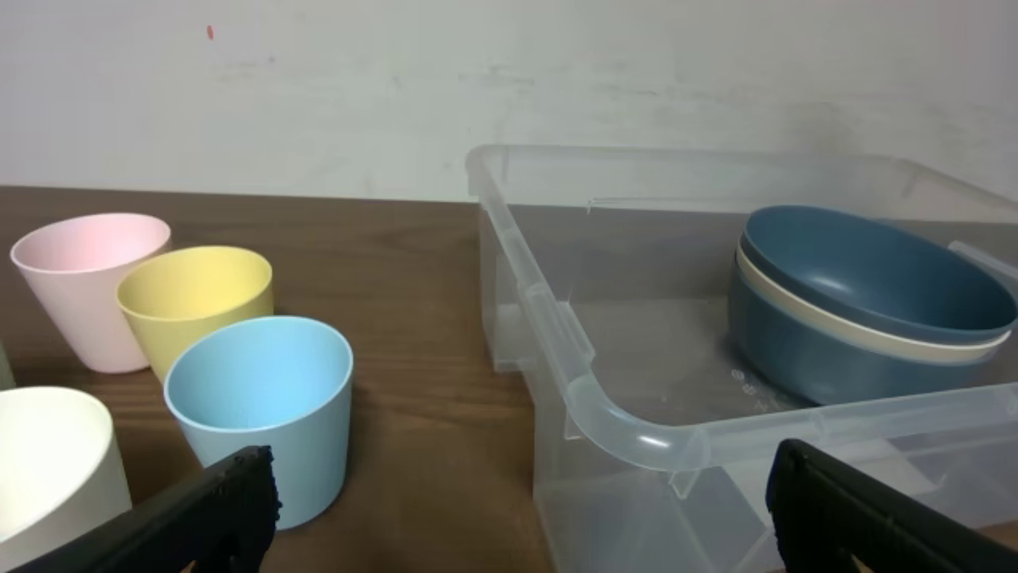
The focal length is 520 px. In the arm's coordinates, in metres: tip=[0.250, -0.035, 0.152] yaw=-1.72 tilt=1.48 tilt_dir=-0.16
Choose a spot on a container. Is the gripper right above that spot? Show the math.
Container: at (613, 223)
Where the gripper would land: below the picture
Offset right in the picture ~ 0.090 m
Offset up in the picture ~ 0.318 m
Picture right, in the arm's axes = (cos(yaw), sin(yaw)) = (cos(-1.72), sin(-1.72)) = (-0.149, -0.989)
Picture up, in the arm's axes = (-sin(yaw), cos(yaw)) = (0.989, -0.149)
Move = offset right * picture right + offset up * picture up = 0.090 * (-0.149, -0.989) + 0.318 * (0.989, -0.149) = (0.301, -0.136) m
New position = tip + move = (0.250, -0.035) + (0.301, -0.136) = (0.551, -0.171) m
Distance to move = sqrt(0.301**2 + (-0.136)**2) = 0.330 m
Lined up (within 0.02 m)? 0.330 >= 0.02, so no
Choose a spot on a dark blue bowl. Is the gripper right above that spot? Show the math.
Dark blue bowl: at (867, 271)
Where the gripper would land: below the picture
Offset right in the picture ~ 0.301 m
Offset up in the picture ~ 0.300 m
Picture right, in the arm's axes = (cos(yaw), sin(yaw)) = (cos(-1.72), sin(-1.72)) = (-0.149, -0.989)
Picture up, in the arm's axes = (-sin(yaw), cos(yaw)) = (0.989, -0.149)
Move = offset right * picture right + offset up * picture up = 0.301 * (-0.149, -0.989) + 0.300 * (0.989, -0.149) = (0.252, -0.342) m
New position = tip + move = (0.250, -0.035) + (0.252, -0.342) = (0.502, -0.377) m
Distance to move = sqrt(0.252**2 + (-0.342)**2) = 0.425 m
Lined up (within 0.02 m)? 0.425 >= 0.02, so no
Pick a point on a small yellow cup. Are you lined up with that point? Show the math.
Small yellow cup: at (196, 288)
Where the gripper would land: below the picture
Offset right in the picture ~ -0.182 m
Offset up in the picture ~ 0.202 m
Picture right, in the arm's axes = (cos(yaw), sin(yaw)) = (cos(-1.72), sin(-1.72)) = (-0.149, -0.989)
Picture up, in the arm's axes = (-sin(yaw), cos(yaw)) = (0.989, -0.149)
Move = offset right * picture right + offset up * picture up = -0.182 * (-0.149, -0.989) + 0.202 * (0.989, -0.149) = (0.227, 0.150) m
New position = tip + move = (0.250, -0.035) + (0.227, 0.150) = (0.477, 0.115) m
Distance to move = sqrt(0.227**2 + 0.150**2) = 0.272 m
Lined up (within 0.02 m)? 0.272 >= 0.02, so no
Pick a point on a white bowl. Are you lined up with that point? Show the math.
White bowl: at (899, 347)
Where the gripper would land: below the picture
Offset right in the picture ~ 0.242 m
Offset up in the picture ~ 0.180 m
Picture right, in the arm's axes = (cos(yaw), sin(yaw)) = (cos(-1.72), sin(-1.72)) = (-0.149, -0.989)
Picture up, in the arm's axes = (-sin(yaw), cos(yaw)) = (0.989, -0.149)
Move = offset right * picture right + offset up * picture up = 0.242 * (-0.149, -0.989) + 0.180 * (0.989, -0.149) = (0.142, -0.266) m
New position = tip + move = (0.250, -0.035) + (0.142, -0.266) = (0.392, -0.301) m
Distance to move = sqrt(0.142**2 + (-0.266)**2) = 0.302 m
Lined up (within 0.02 m)? 0.302 >= 0.02, so no
